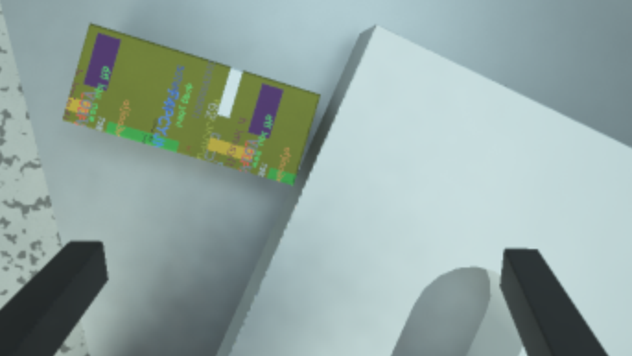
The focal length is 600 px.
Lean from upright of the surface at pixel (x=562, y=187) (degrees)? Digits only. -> 90
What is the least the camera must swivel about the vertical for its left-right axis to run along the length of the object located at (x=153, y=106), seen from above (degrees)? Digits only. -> 17
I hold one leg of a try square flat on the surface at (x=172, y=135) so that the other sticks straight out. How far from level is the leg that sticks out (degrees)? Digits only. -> 90
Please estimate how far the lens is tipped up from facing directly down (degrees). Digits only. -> 10
